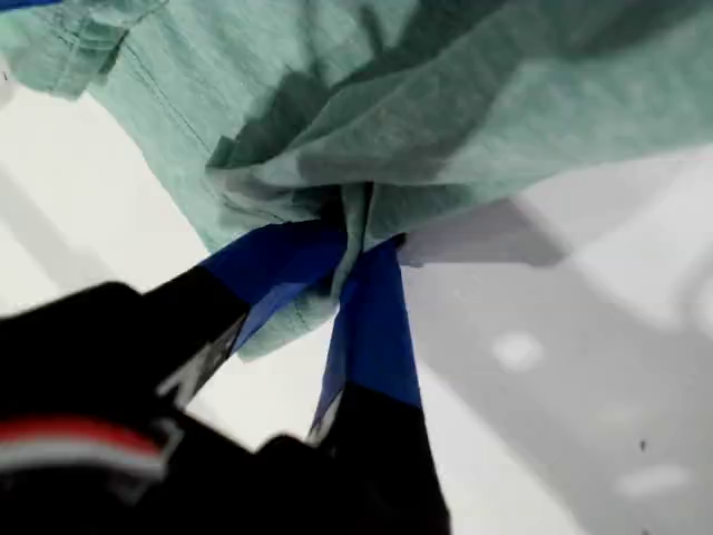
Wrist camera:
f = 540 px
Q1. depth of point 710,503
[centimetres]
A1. 13.4

